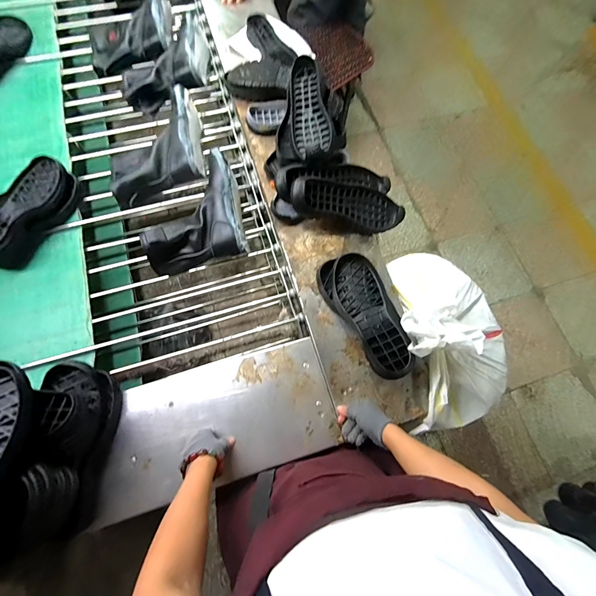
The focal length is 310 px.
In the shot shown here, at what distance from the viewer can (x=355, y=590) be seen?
0.201 m

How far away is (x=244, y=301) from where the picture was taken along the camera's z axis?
5.030ft

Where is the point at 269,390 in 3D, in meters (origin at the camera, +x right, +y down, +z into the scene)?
(-0.063, 0.207, 0.690)

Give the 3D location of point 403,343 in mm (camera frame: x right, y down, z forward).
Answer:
(227, 98, 663)

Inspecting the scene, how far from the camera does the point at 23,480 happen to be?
1.532 ft

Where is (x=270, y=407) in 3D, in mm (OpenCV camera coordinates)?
(-60, 241, 680)

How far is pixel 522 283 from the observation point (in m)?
1.693

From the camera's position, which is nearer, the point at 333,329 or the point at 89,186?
the point at 333,329

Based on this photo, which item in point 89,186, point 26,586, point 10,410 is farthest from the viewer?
point 89,186

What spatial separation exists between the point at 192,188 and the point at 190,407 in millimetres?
935

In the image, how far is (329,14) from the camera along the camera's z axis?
1.460 meters

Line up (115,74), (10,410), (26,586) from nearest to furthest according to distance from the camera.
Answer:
1. (10,410)
2. (26,586)
3. (115,74)

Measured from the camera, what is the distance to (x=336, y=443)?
66.2cm

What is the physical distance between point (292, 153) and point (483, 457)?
1514mm

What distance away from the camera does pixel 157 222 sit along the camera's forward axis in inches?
57.08

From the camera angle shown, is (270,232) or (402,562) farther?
(270,232)

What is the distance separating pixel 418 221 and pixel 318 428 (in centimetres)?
150.5

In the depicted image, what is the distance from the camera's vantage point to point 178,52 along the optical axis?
0.968 meters

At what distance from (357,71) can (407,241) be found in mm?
889

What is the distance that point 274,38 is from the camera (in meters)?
1.050

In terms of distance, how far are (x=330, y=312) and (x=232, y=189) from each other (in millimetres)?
411

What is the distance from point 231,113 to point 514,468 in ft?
6.075

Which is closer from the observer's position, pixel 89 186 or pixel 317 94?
pixel 317 94
